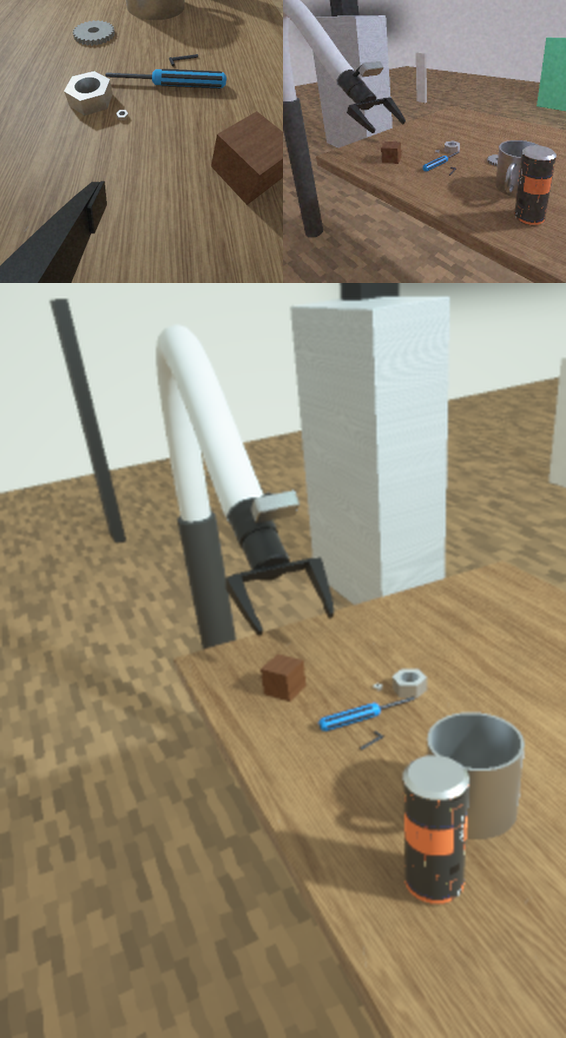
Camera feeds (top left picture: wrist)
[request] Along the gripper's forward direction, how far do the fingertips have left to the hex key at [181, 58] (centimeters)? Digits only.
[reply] 21.5
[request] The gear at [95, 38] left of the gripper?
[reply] Yes
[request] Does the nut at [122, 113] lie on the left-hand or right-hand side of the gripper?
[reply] left
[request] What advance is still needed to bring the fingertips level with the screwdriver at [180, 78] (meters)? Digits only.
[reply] 0.162
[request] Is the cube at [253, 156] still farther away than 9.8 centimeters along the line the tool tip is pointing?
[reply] No
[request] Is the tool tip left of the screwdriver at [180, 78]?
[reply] No
